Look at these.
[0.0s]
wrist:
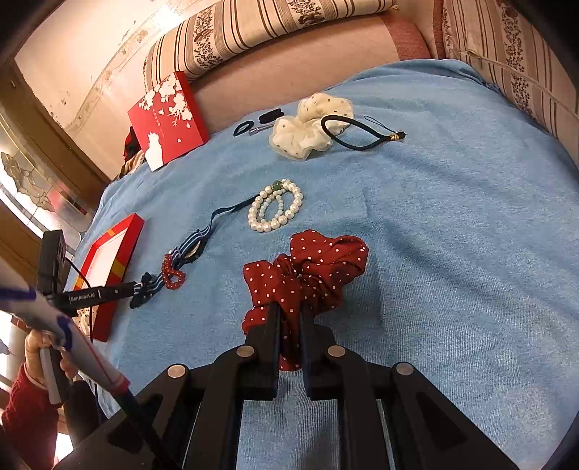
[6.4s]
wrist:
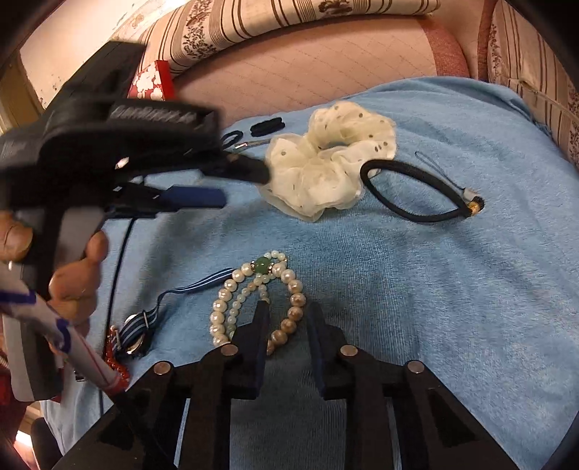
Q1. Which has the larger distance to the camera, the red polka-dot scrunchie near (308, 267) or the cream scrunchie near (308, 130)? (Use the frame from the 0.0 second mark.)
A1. The cream scrunchie

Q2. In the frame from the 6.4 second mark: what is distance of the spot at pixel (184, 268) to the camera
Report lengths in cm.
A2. Roughly 18.2 cm

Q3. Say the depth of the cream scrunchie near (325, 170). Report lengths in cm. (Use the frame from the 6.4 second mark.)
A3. Roughly 14.7 cm

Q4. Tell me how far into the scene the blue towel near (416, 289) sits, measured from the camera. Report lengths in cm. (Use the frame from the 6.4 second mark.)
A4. Roughly 10.8 cm

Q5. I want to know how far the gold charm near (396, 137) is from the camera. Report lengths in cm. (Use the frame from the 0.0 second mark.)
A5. Roughly 20.1 cm

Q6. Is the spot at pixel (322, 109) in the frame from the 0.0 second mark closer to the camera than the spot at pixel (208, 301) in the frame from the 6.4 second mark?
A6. No

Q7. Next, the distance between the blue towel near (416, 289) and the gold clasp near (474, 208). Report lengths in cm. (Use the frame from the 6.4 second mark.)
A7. Roughly 6.8 cm

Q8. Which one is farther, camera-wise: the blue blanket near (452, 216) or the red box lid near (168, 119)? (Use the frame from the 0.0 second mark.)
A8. The red box lid

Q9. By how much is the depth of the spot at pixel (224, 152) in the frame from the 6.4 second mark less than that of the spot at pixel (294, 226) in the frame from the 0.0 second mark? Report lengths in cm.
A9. 10.9 cm

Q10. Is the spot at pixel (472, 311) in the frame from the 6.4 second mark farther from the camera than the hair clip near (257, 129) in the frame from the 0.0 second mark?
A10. No

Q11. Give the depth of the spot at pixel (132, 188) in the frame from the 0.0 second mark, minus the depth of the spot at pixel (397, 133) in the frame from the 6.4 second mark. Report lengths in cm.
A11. 41.0 cm

